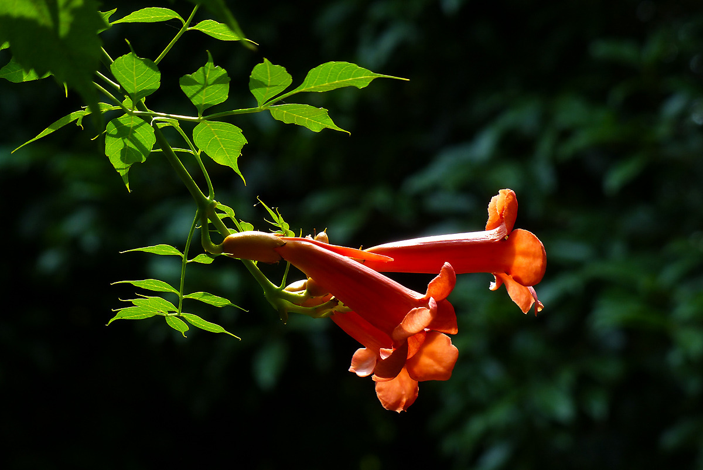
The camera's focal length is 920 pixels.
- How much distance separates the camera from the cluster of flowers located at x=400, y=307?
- Approx. 28.8 centimeters
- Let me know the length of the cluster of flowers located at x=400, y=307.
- Approx. 10.0 centimeters
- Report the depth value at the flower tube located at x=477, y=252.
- Approx. 30.6 centimeters
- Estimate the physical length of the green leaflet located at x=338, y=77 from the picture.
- Approx. 3.8 centimeters
